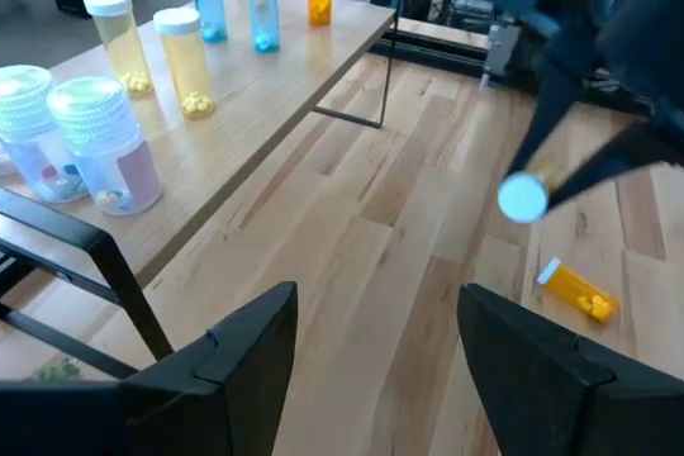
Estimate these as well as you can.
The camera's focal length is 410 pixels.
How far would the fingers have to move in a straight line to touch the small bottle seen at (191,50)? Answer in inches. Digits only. 8.7
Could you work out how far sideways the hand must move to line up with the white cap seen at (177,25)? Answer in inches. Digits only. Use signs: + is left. 4.3
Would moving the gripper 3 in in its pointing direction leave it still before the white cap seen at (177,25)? Yes.
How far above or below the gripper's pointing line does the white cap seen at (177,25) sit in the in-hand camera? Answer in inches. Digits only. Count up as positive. 3.4
